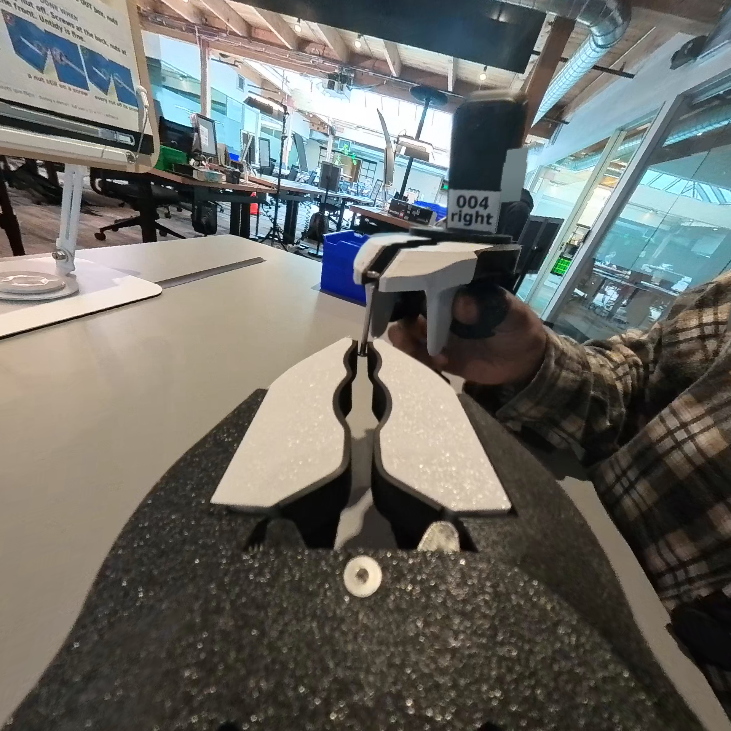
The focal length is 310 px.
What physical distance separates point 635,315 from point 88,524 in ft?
12.157

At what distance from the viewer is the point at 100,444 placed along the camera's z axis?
0.211 metres

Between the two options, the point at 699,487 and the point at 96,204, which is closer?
the point at 699,487

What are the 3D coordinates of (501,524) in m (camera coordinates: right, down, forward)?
(0.027, 0.032, 0.062)

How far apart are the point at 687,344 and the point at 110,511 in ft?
1.534

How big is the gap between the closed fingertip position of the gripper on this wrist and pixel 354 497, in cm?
13.6

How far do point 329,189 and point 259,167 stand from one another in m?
0.877

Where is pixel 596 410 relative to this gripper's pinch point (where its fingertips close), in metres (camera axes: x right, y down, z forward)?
(0.217, 0.052, 0.143)

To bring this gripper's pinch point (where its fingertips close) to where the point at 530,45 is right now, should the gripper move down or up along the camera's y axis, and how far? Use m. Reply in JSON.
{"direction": "up", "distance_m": 3.258}

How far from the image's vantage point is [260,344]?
382 mm

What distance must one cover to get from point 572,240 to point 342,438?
222.02 inches

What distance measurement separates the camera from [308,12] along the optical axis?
347.5 centimetres

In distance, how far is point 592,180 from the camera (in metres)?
4.121

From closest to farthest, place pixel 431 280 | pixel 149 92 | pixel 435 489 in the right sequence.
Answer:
1. pixel 435 489
2. pixel 431 280
3. pixel 149 92

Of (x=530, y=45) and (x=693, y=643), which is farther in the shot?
(x=530, y=45)

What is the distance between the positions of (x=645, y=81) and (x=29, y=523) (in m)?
5.804

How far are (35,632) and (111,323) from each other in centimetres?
29.8

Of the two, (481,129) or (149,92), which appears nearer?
(481,129)

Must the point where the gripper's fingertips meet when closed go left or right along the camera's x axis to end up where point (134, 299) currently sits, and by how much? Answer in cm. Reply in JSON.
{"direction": "left", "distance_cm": 29.3}

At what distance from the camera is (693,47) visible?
106.80 inches

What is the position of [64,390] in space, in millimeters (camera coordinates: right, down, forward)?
(-238, 20, 242)

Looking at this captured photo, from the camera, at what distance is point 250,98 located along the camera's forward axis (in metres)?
2.598

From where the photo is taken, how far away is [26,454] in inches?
7.57

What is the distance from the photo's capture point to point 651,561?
23.9 cm

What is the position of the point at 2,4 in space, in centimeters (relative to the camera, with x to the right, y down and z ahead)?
(-29.3, -29.2, 24.8)

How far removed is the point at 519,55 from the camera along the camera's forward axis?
3.200 meters

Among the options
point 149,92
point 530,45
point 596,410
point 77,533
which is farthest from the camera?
point 530,45
